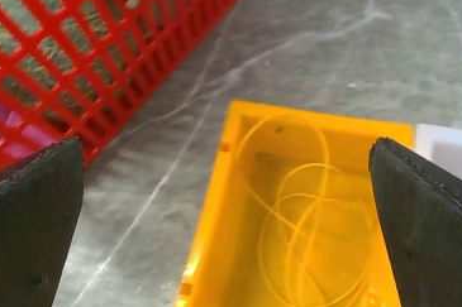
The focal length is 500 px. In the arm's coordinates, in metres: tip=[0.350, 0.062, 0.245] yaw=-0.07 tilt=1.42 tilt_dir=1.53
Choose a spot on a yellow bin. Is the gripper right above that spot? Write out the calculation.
Yellow bin: pixel (289, 306)
Going straight down, the gripper lands at: (288, 283)
Gap right in the picture ≈ 0.000 m
Gap up in the picture ≈ -0.015 m
Picture right, in the arm's axes = (cos(yaw), sin(yaw)) = (cos(-0.07), sin(-0.07)) = (0.998, -0.070)
Picture up, in the arm's axes = (-sin(yaw), cos(yaw)) = (0.070, 0.998)
Move = gap right · picture right + gap up · picture up = 0.000 · (0.998, -0.070) + (-0.015) · (0.070, 0.998) = (-0.001, -0.015) m
Target = tip + move = (0.350, 0.062) + (-0.001, -0.015) = (0.349, 0.047) m
Length of the move = √((-0.001)² + (-0.015)²) = 0.015 m
Lined up (within 0.02 m)? 0.015 < 0.02, so yes
